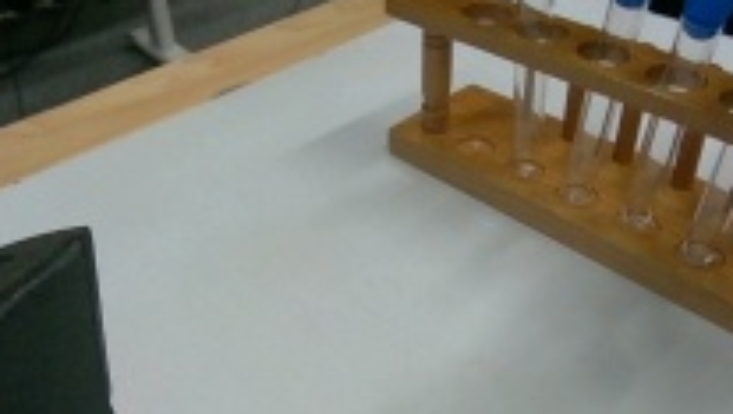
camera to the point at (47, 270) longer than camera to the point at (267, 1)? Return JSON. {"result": false}
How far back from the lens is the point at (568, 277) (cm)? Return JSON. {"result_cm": 32.3}
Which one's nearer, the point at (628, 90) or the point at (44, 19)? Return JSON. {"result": "point at (628, 90)"}
